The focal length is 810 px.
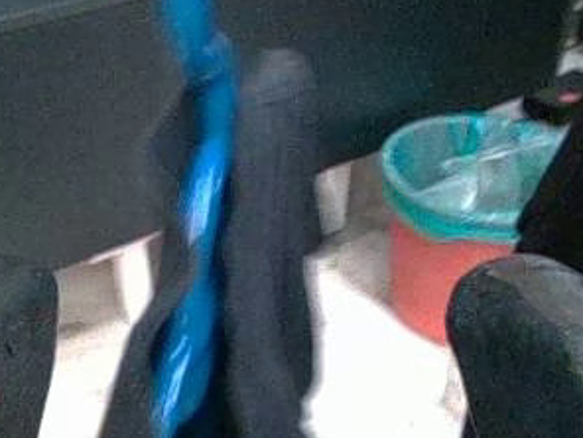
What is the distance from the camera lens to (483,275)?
9.8 cm

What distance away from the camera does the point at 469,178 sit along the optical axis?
1031 millimetres

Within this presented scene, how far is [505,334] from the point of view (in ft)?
0.292

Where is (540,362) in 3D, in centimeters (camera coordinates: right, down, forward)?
(2.4, 1.4, 8.1)

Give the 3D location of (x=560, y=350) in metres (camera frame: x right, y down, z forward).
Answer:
(0.025, 0.012, 0.077)

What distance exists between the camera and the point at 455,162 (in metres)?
1.151

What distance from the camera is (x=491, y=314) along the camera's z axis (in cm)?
9.3

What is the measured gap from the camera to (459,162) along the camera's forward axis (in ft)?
3.724

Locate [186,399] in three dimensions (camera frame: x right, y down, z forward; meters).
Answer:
(-0.019, 0.033, 0.145)

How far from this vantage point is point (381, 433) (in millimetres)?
1016

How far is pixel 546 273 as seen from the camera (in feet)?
0.299

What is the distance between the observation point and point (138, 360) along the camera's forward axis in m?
0.132
